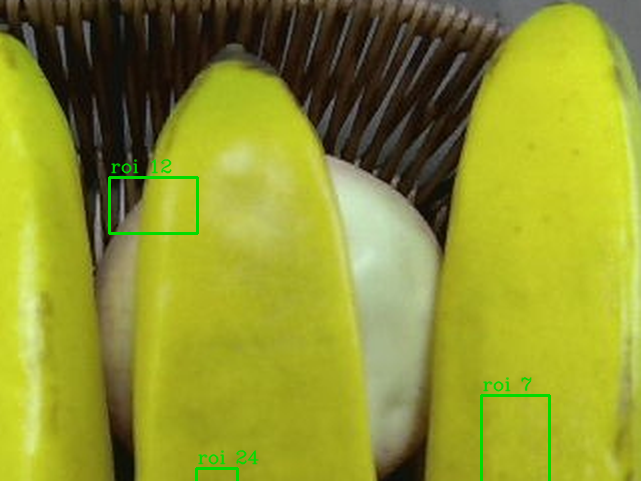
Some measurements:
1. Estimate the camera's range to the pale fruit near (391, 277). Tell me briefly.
About 7.2 inches from the camera.
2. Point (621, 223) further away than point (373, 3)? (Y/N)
N
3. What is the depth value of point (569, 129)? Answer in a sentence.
The camera is 7.0 inches from point (569, 129).
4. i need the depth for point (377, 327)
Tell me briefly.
Maybe 7.2 inches.
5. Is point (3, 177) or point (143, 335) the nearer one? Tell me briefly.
Going with point (143, 335).
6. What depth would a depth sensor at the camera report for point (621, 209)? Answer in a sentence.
Point (621, 209) sits about 6.7 inches away.
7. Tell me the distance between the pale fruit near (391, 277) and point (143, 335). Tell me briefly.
Around 2.3 inches.
